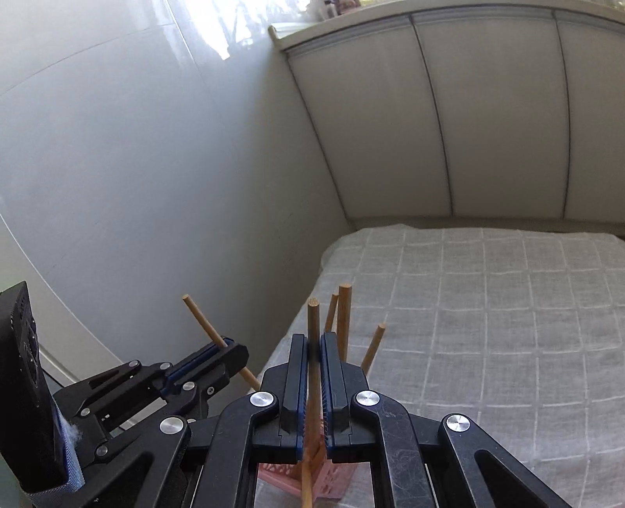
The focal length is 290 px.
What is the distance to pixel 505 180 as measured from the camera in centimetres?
69.1

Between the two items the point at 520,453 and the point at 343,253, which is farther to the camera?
the point at 343,253

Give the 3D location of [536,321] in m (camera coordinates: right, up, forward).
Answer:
(0.292, -0.075, 0.296)

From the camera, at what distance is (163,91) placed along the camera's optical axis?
0.43 metres

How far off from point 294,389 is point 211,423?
23 mm

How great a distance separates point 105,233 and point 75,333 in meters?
0.20

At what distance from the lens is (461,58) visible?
0.52 meters

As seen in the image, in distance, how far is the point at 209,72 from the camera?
0.51 metres

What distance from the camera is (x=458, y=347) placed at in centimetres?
32.5

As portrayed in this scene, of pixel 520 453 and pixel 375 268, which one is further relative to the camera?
pixel 375 268

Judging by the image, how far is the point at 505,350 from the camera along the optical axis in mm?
293

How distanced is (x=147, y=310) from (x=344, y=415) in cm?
50.1

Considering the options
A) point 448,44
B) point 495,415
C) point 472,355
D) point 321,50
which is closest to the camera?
point 495,415

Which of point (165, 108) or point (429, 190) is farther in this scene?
point (429, 190)

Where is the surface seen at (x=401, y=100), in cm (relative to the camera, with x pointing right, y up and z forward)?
(23.7, 44.6, 68.0)

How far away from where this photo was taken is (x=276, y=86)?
69.3 cm

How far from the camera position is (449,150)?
0.72 m

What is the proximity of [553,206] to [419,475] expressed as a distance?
3.158 ft

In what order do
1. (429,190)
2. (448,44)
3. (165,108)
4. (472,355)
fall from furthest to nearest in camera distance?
(429,190)
(448,44)
(165,108)
(472,355)

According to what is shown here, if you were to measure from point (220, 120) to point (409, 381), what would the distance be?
60.7 cm

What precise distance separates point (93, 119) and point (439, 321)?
61.9 centimetres

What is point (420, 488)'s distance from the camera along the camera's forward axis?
0.126 feet

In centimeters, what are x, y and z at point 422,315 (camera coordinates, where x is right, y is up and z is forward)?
(15.1, -7.1, 38.3)
